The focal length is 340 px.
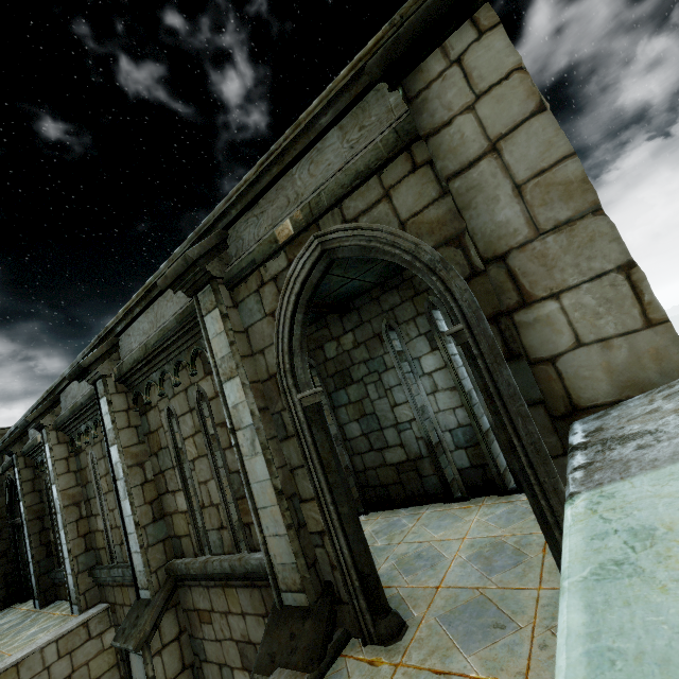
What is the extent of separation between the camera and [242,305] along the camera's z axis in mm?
4301

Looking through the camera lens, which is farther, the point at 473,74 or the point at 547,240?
the point at 473,74

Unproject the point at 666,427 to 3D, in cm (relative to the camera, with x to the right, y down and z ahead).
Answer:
(126, 34, 131)

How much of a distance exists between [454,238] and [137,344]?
230 inches

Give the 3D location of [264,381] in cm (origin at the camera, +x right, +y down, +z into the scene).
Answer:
(-91, 51, 413)

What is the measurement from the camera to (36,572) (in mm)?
9305

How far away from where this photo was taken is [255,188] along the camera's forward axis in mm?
4172

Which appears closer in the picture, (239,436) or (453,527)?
(239,436)

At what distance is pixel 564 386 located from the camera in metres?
2.08

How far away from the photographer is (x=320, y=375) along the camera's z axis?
7.79m

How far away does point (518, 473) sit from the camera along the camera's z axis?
263 centimetres

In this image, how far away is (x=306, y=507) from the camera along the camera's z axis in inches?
150

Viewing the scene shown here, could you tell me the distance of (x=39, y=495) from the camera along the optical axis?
997 centimetres

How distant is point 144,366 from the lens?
5926 mm

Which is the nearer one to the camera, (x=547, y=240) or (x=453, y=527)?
(x=547, y=240)

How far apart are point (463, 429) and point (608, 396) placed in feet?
14.1

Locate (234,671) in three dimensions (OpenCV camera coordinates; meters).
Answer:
(-1.53, 4.84, 4.96)

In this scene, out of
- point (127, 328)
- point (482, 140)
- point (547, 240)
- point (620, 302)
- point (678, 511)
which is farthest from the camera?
point (127, 328)

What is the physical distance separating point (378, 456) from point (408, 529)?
1.60 m

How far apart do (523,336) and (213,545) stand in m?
5.41

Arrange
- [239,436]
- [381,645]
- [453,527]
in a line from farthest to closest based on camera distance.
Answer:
[453,527] > [239,436] > [381,645]

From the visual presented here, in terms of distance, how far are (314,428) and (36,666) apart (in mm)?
7902

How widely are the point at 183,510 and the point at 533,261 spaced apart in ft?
20.5
